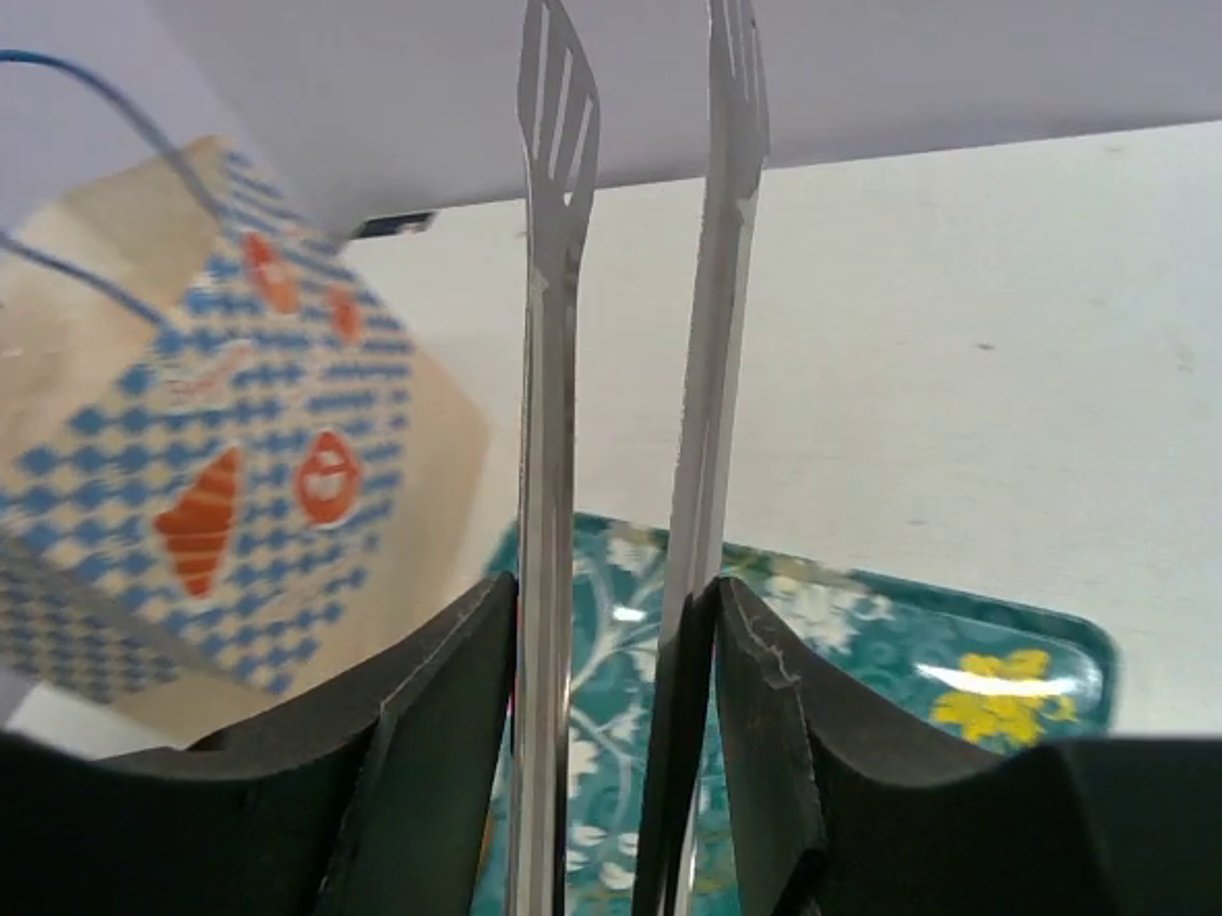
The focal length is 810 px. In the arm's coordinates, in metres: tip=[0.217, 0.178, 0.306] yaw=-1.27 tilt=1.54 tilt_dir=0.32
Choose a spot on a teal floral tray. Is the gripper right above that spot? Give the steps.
Teal floral tray: at (1007, 677)
Where the gripper would land: (862, 912)
Error right in the picture ≈ 0.087 m
Error up in the picture ≈ 0.102 m
Picture right, in the arm's axes = (cos(yaw), sin(yaw)) = (cos(-1.27), sin(-1.27)) = (0.296, -0.955)
Picture up, in the arm's axes = (-sin(yaw), cos(yaw)) = (0.955, 0.296)
Move = error right * picture right + error up * picture up = 0.087 * (0.296, -0.955) + 0.102 * (0.955, 0.296) = (0.123, -0.053) m
Target = tip + move = (0.217, 0.178) + (0.123, -0.053) = (0.340, 0.125) m
Distance to move = sqrt(0.123^2 + (-0.053)^2) = 0.134 m
Lined up (within 0.02 m)? 0.134 >= 0.02, so no
